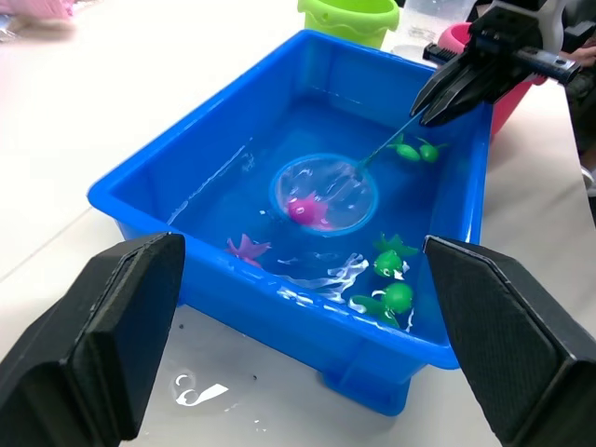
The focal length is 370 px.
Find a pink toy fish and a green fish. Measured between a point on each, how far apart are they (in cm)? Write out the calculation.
Pink toy fish: pixel (307, 211), depth ≈ 27.4 cm
Green fish: pixel (394, 244), depth ≈ 26.2 cm
Difference in the image plane ≈ 6.6 cm
Depth difference = 27.4 − 26.2 = 1.2 cm
Distance = √(difference in the image plane² + depth difference²) = √(6.6² + 1.2²) = 6.7 cm
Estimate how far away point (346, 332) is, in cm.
16.2
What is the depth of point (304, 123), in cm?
36.9
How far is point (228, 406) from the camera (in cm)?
19.5
